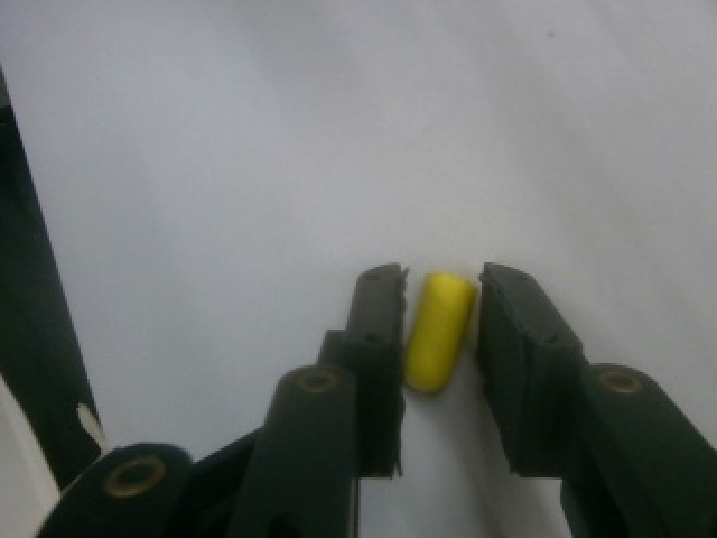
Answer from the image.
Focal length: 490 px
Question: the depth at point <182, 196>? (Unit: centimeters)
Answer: 13.3cm

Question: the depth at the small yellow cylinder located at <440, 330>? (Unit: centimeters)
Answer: 9.9cm

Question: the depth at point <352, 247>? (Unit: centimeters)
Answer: 12.2cm

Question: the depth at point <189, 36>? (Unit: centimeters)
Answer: 14.5cm

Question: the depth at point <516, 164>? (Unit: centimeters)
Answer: 12.0cm

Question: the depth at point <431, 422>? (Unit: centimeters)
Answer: 11.0cm

